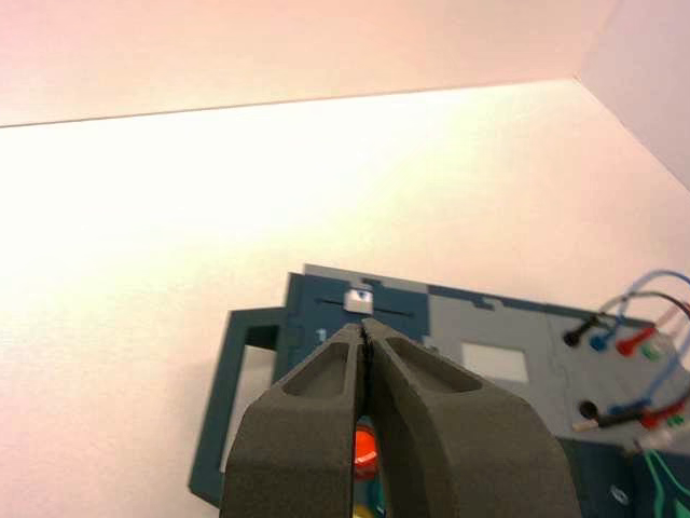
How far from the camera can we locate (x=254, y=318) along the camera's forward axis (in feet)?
1.087

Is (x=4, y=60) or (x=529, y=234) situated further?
(x=529, y=234)

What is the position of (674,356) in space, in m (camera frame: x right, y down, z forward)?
(0.265, 0.079, 0.381)

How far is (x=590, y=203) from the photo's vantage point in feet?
2.025

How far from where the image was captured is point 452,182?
0.590 m

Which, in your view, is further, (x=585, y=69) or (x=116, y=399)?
(x=585, y=69)

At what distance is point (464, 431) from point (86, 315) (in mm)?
402

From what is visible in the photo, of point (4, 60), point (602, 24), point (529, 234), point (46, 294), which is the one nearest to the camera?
point (46, 294)

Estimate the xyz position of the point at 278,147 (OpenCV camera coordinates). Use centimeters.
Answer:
(-8.2, -13.7, 57.0)

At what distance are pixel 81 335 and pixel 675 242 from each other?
2.241ft

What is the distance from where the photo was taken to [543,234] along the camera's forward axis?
566 mm

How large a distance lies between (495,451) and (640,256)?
1.991 feet

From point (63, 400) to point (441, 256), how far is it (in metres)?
0.380

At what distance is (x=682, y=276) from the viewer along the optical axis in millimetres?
560

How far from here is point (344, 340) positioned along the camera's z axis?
0.119m

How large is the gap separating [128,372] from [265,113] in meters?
0.371

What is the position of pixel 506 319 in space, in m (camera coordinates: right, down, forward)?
(0.127, 0.048, 0.373)

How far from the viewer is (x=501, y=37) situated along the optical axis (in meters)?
0.673

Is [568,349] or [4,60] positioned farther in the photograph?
[4,60]

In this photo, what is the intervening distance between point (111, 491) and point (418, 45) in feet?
1.997

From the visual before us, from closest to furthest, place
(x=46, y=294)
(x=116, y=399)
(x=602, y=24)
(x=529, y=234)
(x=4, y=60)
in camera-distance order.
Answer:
(x=116, y=399), (x=46, y=294), (x=4, y=60), (x=529, y=234), (x=602, y=24)

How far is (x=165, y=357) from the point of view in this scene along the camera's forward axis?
1.272 feet

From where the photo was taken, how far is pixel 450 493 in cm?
7.0
